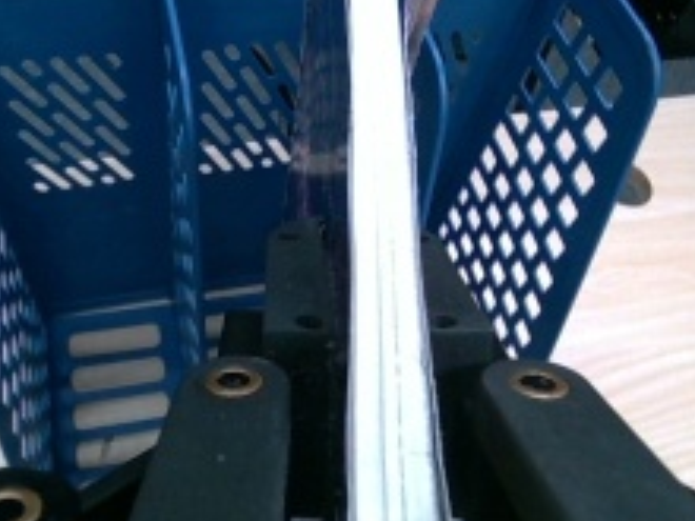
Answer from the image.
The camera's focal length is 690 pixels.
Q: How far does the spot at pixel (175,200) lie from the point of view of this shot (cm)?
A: Around 30.4 cm
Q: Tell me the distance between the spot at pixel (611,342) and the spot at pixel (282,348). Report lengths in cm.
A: Around 47.6 cm
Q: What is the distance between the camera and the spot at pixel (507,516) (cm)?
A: Around 7.3 cm
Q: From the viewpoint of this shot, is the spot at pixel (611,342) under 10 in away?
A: No
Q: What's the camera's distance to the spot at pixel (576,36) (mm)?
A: Around 289 mm
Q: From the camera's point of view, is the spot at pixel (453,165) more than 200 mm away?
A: Yes
